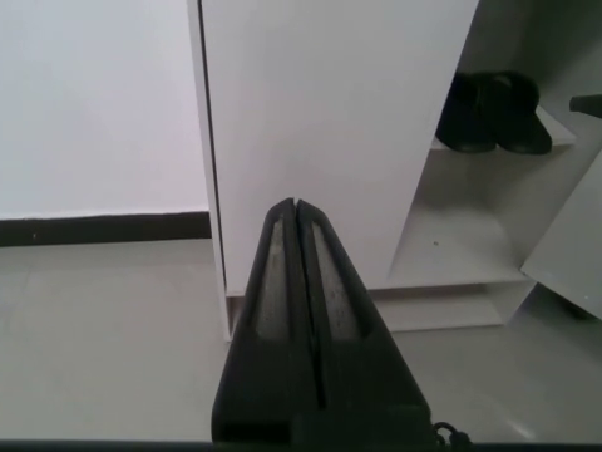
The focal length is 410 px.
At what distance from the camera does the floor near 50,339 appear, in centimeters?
59.8cm
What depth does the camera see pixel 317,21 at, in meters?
0.328m
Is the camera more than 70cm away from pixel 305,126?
no
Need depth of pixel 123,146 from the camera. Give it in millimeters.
618mm
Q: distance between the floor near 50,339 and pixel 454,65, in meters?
0.657m
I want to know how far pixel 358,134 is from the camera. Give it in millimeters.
406mm
